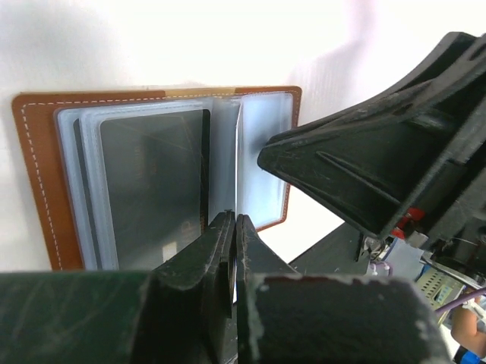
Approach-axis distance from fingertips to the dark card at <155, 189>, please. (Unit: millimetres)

9 millimetres

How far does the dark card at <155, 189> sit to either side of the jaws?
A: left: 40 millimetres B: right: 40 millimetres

A: left: 40 millimetres

